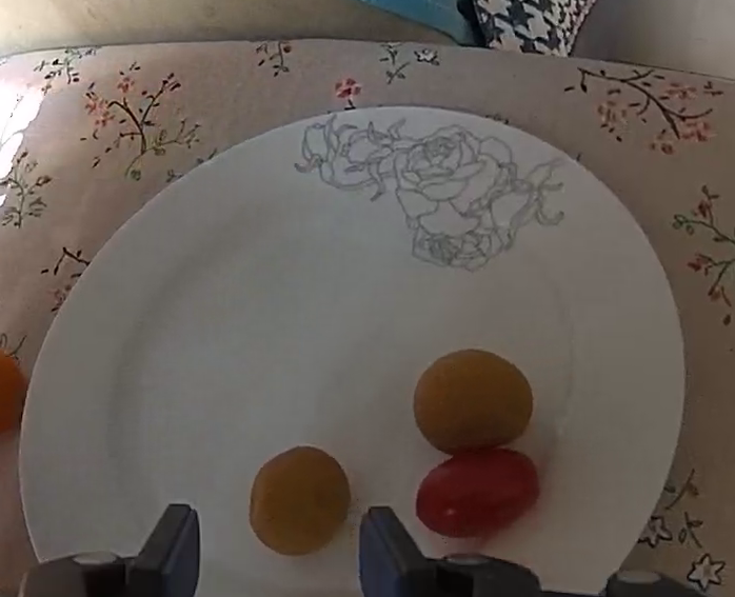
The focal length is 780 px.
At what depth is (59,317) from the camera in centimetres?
26.2

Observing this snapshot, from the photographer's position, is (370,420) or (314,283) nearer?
(370,420)

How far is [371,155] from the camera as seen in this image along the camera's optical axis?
0.889ft

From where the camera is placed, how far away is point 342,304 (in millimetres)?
248

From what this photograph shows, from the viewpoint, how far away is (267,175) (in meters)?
0.279

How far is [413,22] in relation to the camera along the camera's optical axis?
1.062 feet

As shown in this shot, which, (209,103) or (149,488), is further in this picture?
(209,103)

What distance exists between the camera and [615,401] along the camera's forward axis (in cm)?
19.8

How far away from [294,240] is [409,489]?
0.100 meters

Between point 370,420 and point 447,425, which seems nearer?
point 447,425

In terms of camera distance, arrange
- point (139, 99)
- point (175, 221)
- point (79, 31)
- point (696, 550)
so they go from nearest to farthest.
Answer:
1. point (696, 550)
2. point (175, 221)
3. point (139, 99)
4. point (79, 31)

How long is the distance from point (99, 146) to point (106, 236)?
60 millimetres

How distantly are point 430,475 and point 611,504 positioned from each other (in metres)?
0.046

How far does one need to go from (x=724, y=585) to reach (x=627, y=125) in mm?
158

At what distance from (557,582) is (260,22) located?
0.877ft

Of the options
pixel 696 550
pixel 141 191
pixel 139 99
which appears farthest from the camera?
pixel 139 99

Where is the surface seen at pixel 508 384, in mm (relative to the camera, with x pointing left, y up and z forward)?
(-35, -21, 190)

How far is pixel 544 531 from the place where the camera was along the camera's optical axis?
184 mm

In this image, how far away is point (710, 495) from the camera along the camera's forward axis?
18.9 centimetres

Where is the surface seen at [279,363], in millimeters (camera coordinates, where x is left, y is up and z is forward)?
(27, -20, 242)

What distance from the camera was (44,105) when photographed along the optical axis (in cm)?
37.0

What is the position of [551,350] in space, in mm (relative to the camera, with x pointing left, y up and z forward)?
(-52, -14, 217)

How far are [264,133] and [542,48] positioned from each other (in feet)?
0.603
